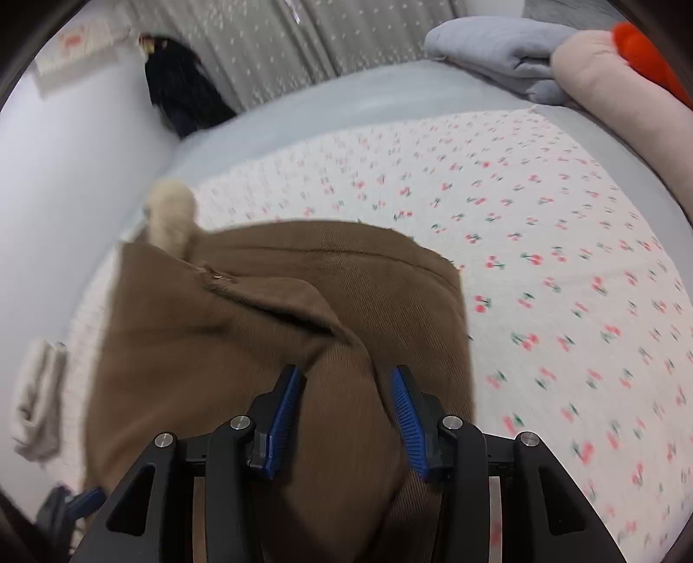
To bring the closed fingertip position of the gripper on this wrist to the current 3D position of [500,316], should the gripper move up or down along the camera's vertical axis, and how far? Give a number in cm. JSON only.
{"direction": "up", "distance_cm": 2.7}

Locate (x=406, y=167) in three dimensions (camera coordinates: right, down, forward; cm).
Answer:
(7.2, -16.7, 29.6)

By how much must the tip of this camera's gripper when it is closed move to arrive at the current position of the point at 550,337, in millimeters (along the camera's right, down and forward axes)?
(134, -14, 11)

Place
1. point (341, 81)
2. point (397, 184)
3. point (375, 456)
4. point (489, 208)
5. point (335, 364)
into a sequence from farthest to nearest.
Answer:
point (341, 81)
point (397, 184)
point (489, 208)
point (335, 364)
point (375, 456)

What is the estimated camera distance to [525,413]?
123 millimetres

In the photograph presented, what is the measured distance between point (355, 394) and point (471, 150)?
337mm

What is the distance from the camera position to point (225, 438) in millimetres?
66

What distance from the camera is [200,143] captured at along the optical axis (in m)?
0.94

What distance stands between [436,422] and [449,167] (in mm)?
294

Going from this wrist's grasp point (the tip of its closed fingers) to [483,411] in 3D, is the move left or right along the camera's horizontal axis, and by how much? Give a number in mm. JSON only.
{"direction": "right", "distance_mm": 78}

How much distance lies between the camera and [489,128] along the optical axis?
313 millimetres

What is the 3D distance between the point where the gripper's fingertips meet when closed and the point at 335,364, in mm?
21

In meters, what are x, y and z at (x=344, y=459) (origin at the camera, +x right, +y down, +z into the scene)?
(-0.001, 0.057, 0.086)

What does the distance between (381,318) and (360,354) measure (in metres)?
0.02

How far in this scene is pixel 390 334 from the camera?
0.12 m

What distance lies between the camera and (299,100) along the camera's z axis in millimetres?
777

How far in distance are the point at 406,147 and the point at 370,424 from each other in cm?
36.2

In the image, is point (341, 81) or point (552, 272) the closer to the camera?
point (552, 272)

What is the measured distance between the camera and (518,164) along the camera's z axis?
9.59 inches

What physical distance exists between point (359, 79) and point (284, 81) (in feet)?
4.34

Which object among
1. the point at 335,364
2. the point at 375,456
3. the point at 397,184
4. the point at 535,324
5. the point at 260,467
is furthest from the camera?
the point at 397,184

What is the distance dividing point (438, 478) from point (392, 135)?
446mm

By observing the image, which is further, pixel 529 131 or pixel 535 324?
pixel 529 131

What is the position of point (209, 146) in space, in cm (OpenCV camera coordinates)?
(-55.1, -62.4, 82.7)

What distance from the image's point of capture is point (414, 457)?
7.2cm

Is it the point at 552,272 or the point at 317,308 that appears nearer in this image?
the point at 317,308

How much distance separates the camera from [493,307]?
0.549 ft
